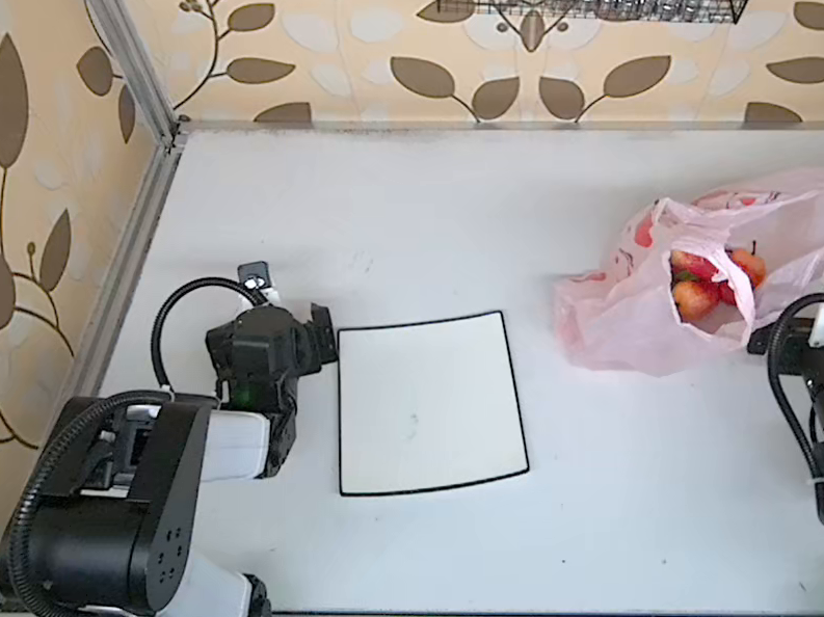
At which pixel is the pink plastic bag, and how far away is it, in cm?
(707, 263), 63.3 cm
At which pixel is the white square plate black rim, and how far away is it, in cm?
(414, 413), 91.2 cm
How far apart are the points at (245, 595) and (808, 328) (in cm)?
60.8
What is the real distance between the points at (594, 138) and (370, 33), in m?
0.39
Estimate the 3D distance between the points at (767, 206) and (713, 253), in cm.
23.1
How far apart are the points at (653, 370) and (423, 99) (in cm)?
58.4
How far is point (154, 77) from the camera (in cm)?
119.9
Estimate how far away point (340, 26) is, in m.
1.12
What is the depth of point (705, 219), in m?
0.83
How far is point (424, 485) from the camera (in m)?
0.86
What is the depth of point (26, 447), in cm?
91.7
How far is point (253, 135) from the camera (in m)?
1.23
